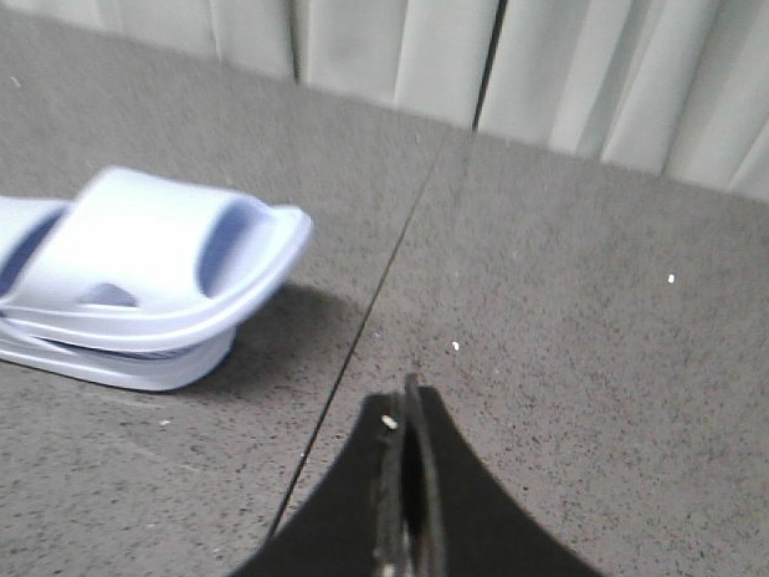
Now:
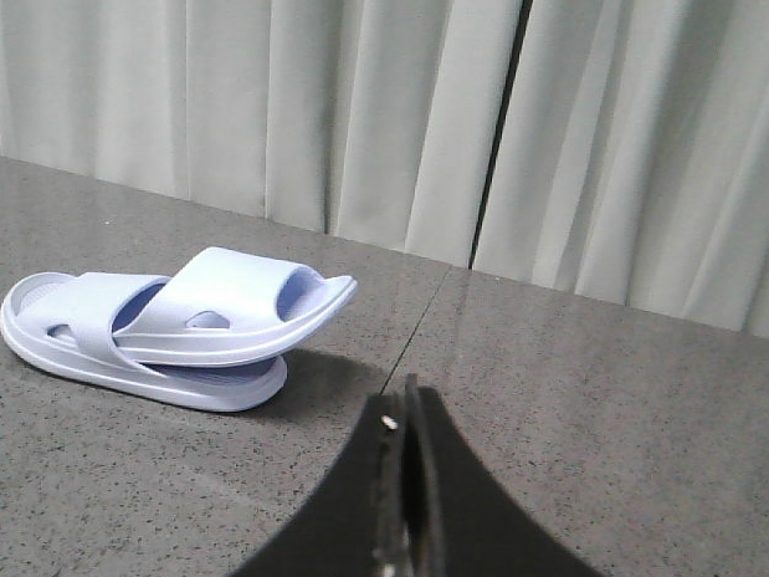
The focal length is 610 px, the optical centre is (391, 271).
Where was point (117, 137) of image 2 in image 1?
out of view
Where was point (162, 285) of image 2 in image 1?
[57, 221]
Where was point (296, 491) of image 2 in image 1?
[242, 512]
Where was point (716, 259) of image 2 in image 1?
out of view
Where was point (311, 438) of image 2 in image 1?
[265, 423]
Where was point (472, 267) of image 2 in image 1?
[477, 127]
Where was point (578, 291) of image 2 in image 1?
[606, 156]
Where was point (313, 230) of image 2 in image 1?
[280, 77]
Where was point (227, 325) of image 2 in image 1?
[136, 303]
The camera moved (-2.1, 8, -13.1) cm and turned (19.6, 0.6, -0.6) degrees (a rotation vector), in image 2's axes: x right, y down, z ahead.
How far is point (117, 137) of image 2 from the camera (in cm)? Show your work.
Match in image 1: out of view, so can't triangulate
Estimated depth ≈ 86.8 cm
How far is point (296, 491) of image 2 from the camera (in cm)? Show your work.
Match in image 1: (242, 512)
Lens distortion: small
Without the rotation = (242, 512) rotated by (-19.6, -0.6, 0.6) degrees = (195, 803)
Parallax in y = 803 − 491 = 312 px
Pixels from centre = 803 − 271 = 532 px
Depth = (focal length × move down − pixels from centre × move ahead) ÷ parallax = (610 × 8 − 532 × (-13.1)) ÷ 312 = (4880 − (-6969.2)) ÷ 312 = 11849.2 ÷ 312 = 38.0 cm
